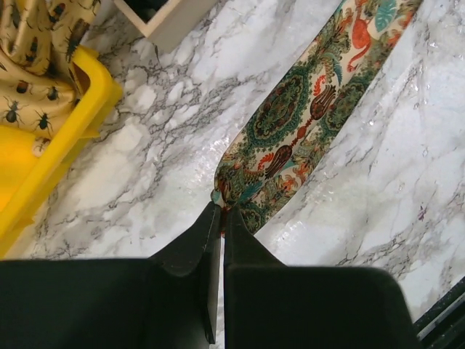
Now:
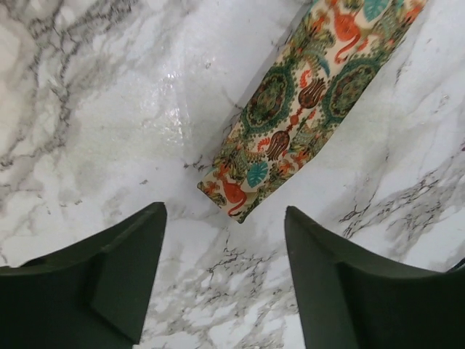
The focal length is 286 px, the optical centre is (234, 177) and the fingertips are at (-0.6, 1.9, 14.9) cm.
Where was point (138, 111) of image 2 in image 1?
[204, 179]
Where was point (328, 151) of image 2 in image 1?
[326, 214]
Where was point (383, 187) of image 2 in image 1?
[366, 242]
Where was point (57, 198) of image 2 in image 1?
[139, 233]
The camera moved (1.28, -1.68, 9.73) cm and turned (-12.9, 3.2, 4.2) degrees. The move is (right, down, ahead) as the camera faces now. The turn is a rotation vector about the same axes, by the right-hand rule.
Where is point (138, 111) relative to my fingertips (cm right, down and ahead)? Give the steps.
Same point in image 1: (204, 179)
Lens distortion: small
Corrected for the turn = (204, 179) rotated by (12.9, -3.2, -4.2) degrees = (185, 116)
Parallax in x = 185 - 138 = 47 px
Pixels from centre = 185 - 234 = -49 px
Depth = (focal length · move right - pixels from centre · move ahead) / parallax = (286 · 1.28 - (-49) · 9.73) / 47 = (366.08 - (-476.77)) / 47 = 842.85 / 47 = 17.9 cm
Right of the camera = (x - centre x) · depth / focal length = (138 - 234) · 17.9 / 286 = -6.0 cm
Down from the camera = (y - centre y) · depth / focal length = (111 - 177) · 17.9 / 286 = -4.1 cm
Offset = (right, down, depth) - fingertips = (-6.0, -4.1, 17.9) - (-0.6, 1.9, 14.9) = (-5.4, -6.0, 3.0) cm
Between the fingers? no
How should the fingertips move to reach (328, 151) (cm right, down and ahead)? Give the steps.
Same point in image 1: (326, 214)
Lens distortion: small
Corrected for the turn = (326, 214) rotated by (12.9, -3.2, -4.2) degrees = (309, 143)
Parallax in x = 309 - 328 = -19 px
Pixels from centre = 309 - 234 = 75 px
Depth = (focal length · move right - pixels from centre · move ahead) / parallax = (286 · 1.28 - 75 · 9.73) / (-19) = (366.08 - 729.75) / (-19) = -363.67 / (-19) = 19.1 cm
Right of the camera = (x - centre x) · depth / focal length = (328 - 234) · 19.1 / 286 = 6.3 cm
Down from the camera = (y - centre y) · depth / focal length = (151 - 177) · 19.1 / 286 = -1.7 cm
Offset = (right, down, depth) - fingertips = (6.3, -1.7, 19.1) - (-0.6, 1.9, 14.9) = (6.9, -3.6, 4.2) cm
Between the fingers? no
